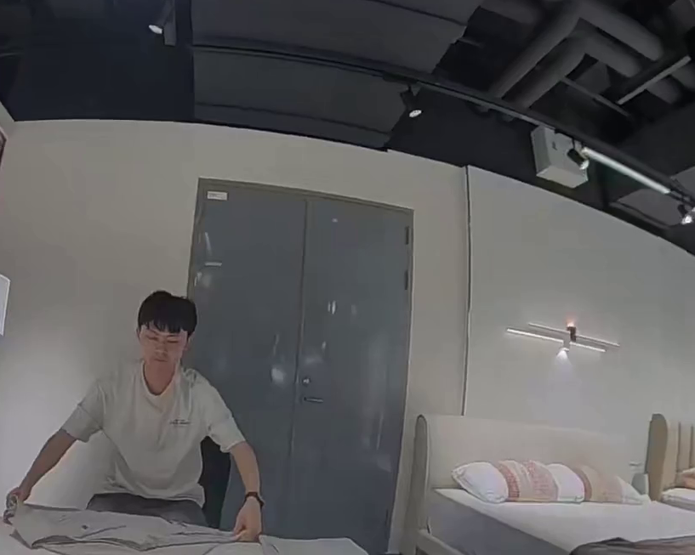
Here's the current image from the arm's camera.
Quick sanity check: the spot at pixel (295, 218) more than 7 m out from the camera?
no
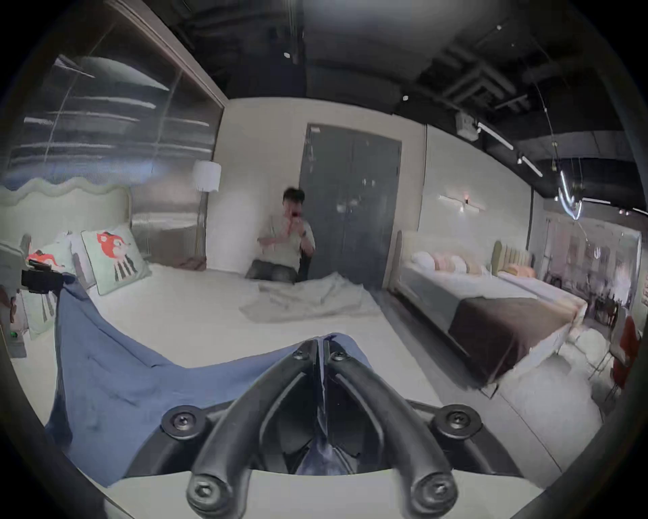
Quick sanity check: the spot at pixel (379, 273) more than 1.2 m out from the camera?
yes
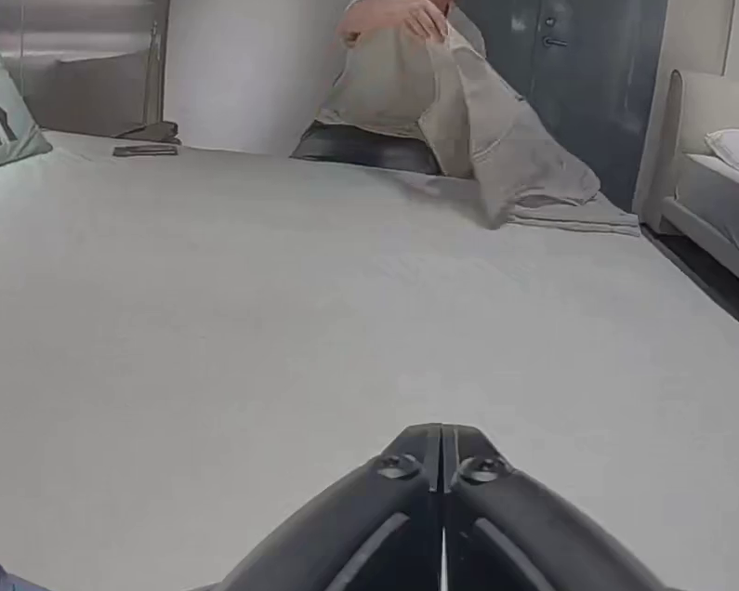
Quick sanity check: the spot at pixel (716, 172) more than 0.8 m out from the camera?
yes
